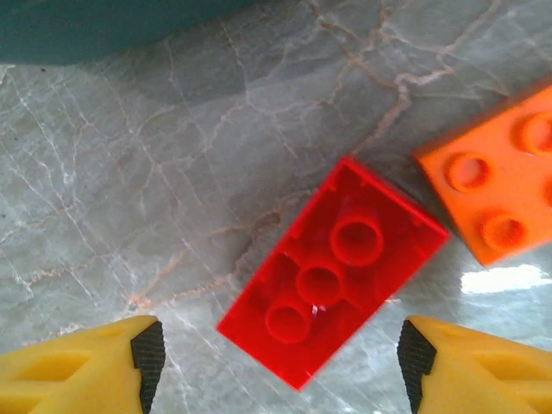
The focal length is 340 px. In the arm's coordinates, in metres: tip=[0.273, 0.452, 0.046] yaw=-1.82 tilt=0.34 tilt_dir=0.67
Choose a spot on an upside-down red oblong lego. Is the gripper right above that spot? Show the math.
Upside-down red oblong lego: at (332, 272)
Where the gripper would land: (285, 322)
Error right in the image ≈ 0.013 m
Error up in the image ≈ 0.016 m
Image right, in the arm's axes = (cos(yaw), sin(yaw)) = (cos(-1.82), sin(-1.82)) = (-0.247, -0.969)
Image up, in the arm's axes = (-sin(yaw), cos(yaw)) = (0.969, -0.247)
Move = error right * image right + error up * image up = 0.013 * (-0.247, -0.969) + 0.016 * (0.969, -0.247) = (0.012, -0.017) m
Goal = tip + move = (0.273, 0.452) + (0.012, -0.017) = (0.285, 0.435) m
Length of the move = sqrt(0.012^2 + (-0.017)^2) = 0.021 m
Lined up (within 0.02 m)? 0.021 >= 0.02, so no
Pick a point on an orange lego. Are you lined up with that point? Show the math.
Orange lego: at (500, 203)
Where the gripper would land: (285, 322)
Error right in the image ≈ 0.050 m
Error up in the image ≈ 0.038 m
Image right, in the arm's axes = (cos(yaw), sin(yaw)) = (cos(-1.82), sin(-1.82)) = (-0.247, -0.969)
Image up, in the arm's axes = (-sin(yaw), cos(yaw)) = (0.969, -0.247)
Move = error right * image right + error up * image up = 0.050 * (-0.247, -0.969) + 0.038 * (0.969, -0.247) = (0.024, -0.058) m
Goal = tip + move = (0.273, 0.452) + (0.024, -0.058) = (0.297, 0.394) m
Length of the move = sqrt(0.024^2 + (-0.058)^2) = 0.063 m
Lined up (within 0.02 m)? 0.063 >= 0.02, so no
